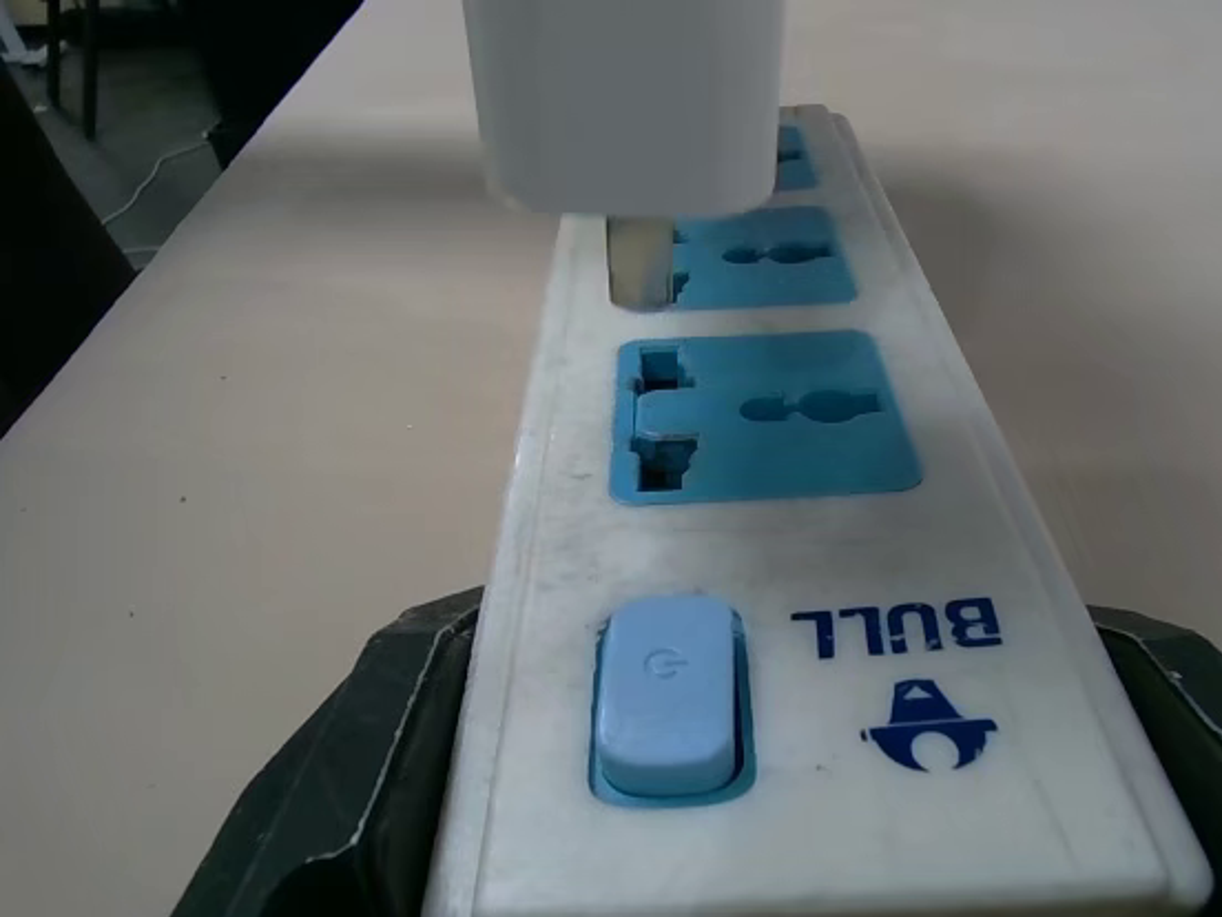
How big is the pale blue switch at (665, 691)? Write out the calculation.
Real size ~ 1.6 cm
Opposite edges: (665, 596), (665, 796)
Apparent size = 796 - 596 = 200 px
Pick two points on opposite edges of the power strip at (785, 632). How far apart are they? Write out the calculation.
Real size ~ 5.7 cm
Opposite edges: (448, 795), (1034, 513)
Apparent size = sqrt((1034 - 448)**2 + (795 - 513)**2) = 650 px
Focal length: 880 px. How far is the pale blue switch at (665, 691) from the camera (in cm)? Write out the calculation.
Distance from the camera = focal length * real size / apparent size = 880 * 1.6 / 200 = 7.0 cm
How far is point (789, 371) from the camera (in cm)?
10.2
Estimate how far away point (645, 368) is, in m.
0.108
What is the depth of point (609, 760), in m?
0.063
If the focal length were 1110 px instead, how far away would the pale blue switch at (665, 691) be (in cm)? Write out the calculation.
Distance from the camera = focal length * real size / apparent size = 1110 * 1.6 / 200 = 8.9 cm
